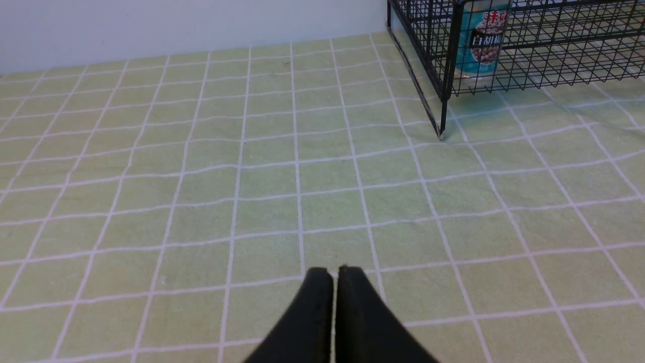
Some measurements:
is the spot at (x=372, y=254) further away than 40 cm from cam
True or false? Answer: false
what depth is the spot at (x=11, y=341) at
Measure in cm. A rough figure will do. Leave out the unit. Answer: 27
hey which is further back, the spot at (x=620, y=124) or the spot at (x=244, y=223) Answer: spot at (x=620, y=124)
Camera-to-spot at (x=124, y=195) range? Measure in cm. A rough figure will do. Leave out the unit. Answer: 36
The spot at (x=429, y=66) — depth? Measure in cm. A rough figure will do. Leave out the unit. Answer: 40
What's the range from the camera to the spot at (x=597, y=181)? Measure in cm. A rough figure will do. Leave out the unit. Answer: 34
